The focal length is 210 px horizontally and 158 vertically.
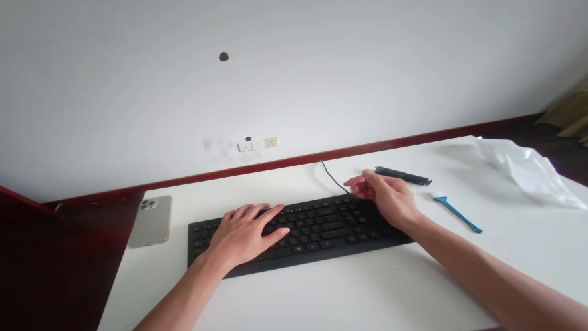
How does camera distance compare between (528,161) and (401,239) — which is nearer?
(401,239)

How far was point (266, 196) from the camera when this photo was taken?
1.547 feet

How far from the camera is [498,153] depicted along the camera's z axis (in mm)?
547

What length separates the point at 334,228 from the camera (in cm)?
37.3

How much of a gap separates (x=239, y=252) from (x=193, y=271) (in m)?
0.075

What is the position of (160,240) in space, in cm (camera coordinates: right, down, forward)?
(-27.3, 20.1, 35.9)

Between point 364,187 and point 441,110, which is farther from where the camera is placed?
point 441,110

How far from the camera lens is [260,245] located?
12.35 inches

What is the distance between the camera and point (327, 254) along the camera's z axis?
13.17 inches

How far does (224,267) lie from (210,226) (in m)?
0.128

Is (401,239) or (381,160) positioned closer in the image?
(401,239)

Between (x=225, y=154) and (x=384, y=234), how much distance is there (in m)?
1.173

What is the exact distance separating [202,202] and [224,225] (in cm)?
14.1

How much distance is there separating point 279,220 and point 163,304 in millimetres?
240

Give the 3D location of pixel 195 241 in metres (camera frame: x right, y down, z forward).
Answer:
(-0.184, 0.188, 0.340)

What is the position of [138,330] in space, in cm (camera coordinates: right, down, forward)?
(-19.3, 27.3, 19.3)

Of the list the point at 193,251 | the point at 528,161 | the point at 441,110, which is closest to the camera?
the point at 193,251

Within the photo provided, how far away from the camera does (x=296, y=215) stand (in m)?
0.392

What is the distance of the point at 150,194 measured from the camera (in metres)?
0.480

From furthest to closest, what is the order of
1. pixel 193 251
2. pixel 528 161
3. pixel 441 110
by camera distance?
1. pixel 441 110
2. pixel 528 161
3. pixel 193 251

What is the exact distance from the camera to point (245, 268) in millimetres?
305

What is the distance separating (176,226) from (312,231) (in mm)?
284

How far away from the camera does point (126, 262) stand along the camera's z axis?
0.318m
